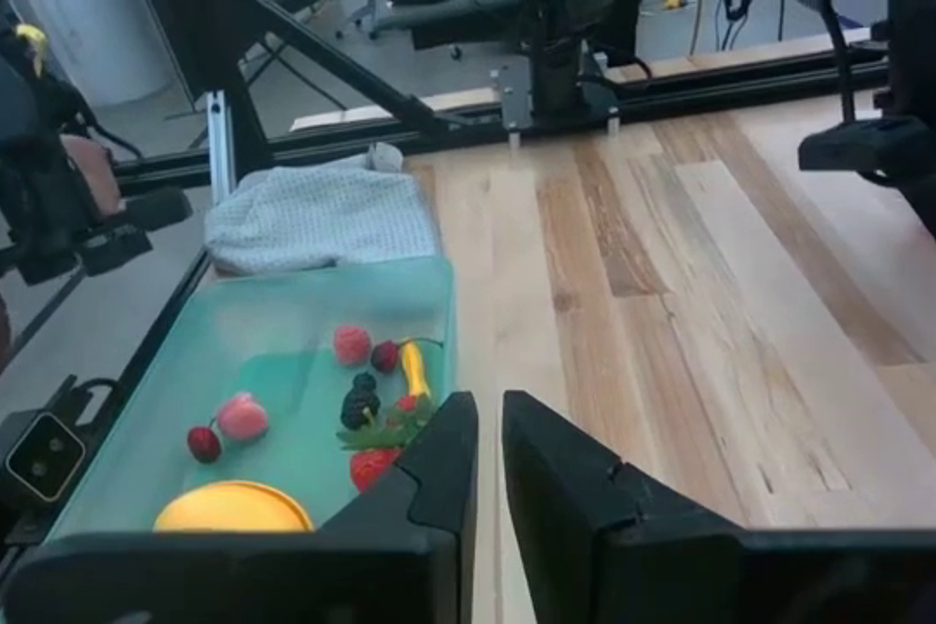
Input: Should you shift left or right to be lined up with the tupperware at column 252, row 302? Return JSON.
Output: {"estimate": "left"}
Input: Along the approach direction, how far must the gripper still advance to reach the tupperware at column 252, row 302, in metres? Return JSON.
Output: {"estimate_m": 0.292}
